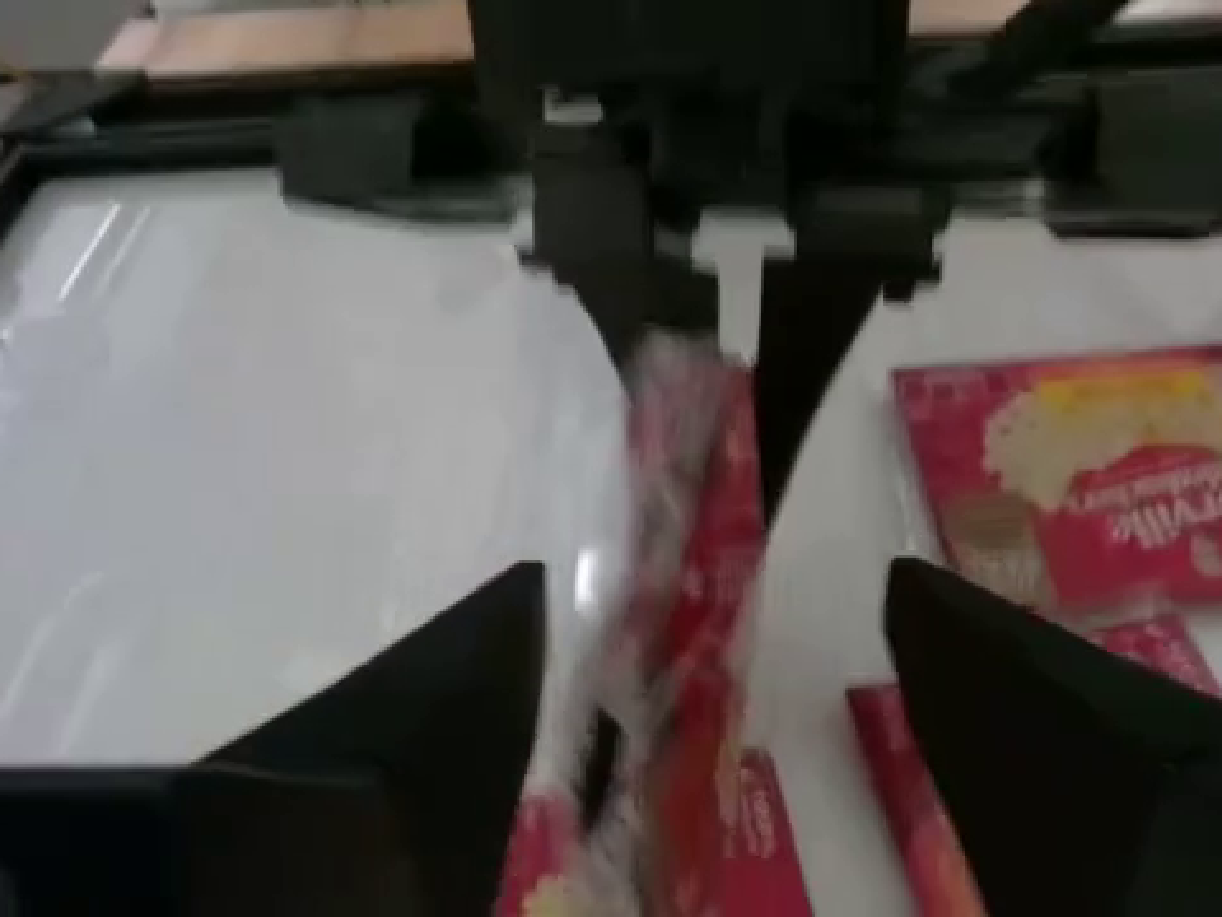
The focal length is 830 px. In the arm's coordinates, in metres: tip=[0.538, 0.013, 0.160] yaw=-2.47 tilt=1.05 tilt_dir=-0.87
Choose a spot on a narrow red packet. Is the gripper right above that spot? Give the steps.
Narrow red packet: pixel (1144, 475)
Going straight down, the gripper lands at: (717, 886)
Offset right in the image ≈ 0.154 m
Offset up in the image ≈ 0.125 m
Image right, in the arm's axes = (cos(yaw), sin(yaw)) = (cos(-2.47), sin(-2.47)) = (-0.783, -0.622)
Image up, in the arm's axes = (-sin(yaw), cos(yaw)) = (0.622, -0.783)
Move = offset right × image right + offset up × image up = 0.154 × (-0.783, -0.622) + 0.125 × (0.622, -0.783) = (-0.043, -0.194) m
Goal = tip + move = (0.538, 0.013) + (-0.043, -0.194) = (0.495, -0.181) m
Distance to move = √((-0.043)² + (-0.194)²) = 0.199 m
Lined up (within 0.02 m)? 0.199 ≥ 0.02, so no
